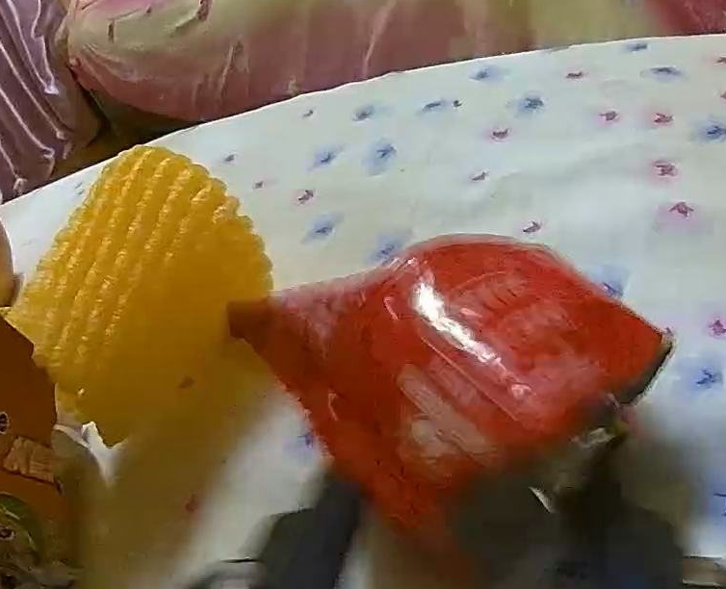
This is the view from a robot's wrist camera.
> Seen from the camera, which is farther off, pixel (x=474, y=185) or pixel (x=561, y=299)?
That would be pixel (x=474, y=185).
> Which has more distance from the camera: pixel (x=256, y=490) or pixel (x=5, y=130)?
I'd go with pixel (x=5, y=130).
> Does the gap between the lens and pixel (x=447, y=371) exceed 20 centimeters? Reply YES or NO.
NO
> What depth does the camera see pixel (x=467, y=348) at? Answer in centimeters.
8.2 centimeters, roughly.
